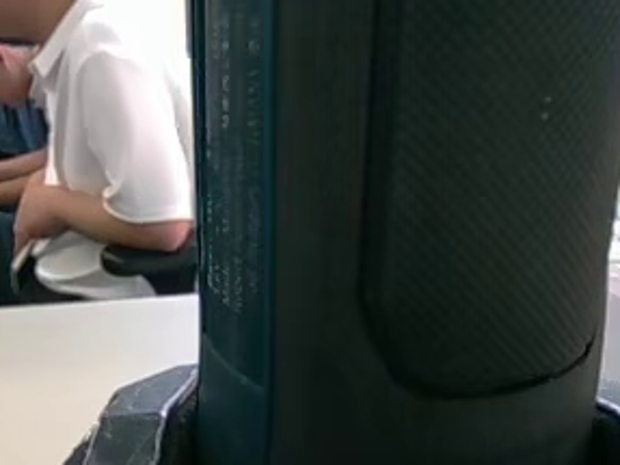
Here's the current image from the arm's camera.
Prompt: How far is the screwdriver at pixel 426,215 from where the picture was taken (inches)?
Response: 2.3 inches

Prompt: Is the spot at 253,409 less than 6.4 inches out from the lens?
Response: yep

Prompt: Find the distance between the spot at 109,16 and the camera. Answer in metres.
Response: 1.118 metres

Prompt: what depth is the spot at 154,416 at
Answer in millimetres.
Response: 75 millimetres

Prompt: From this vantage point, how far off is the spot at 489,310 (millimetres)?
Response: 60 millimetres

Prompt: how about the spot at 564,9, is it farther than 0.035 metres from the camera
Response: yep

